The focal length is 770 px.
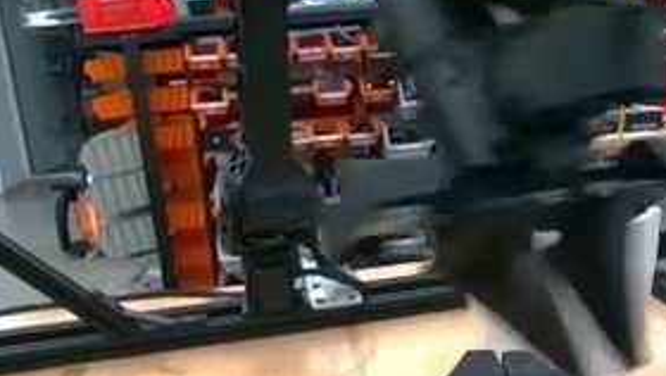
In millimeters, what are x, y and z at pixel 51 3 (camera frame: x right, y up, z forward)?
(-1784, 1169, 5285)

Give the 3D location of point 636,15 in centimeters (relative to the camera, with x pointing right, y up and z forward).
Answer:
(11.8, 6.7, 29.4)

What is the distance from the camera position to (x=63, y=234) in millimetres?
3972

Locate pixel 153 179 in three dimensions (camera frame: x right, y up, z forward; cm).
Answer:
(-58.5, 2.2, 265.7)

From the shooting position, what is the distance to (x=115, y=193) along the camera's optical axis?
2908mm

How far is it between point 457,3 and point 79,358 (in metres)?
0.523

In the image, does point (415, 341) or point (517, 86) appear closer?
point (517, 86)

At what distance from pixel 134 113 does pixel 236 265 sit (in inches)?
78.14

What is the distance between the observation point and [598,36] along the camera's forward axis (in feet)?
0.965

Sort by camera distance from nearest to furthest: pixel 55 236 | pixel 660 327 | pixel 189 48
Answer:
pixel 660 327, pixel 189 48, pixel 55 236

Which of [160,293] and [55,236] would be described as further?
[55,236]

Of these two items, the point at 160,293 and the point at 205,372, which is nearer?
the point at 205,372

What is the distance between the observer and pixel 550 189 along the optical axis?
1.046ft

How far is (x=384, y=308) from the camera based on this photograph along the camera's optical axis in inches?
29.35

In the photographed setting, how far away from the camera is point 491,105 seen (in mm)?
322

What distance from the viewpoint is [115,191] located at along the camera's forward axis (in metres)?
2.905

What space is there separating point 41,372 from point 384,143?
190.2 cm

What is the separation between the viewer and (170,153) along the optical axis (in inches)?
105.02

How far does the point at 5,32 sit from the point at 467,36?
5.483 m

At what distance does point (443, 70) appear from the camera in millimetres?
335

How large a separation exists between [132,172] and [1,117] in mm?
2906

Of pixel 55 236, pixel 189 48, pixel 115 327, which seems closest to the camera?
pixel 115 327

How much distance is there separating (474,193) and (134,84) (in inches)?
95.01
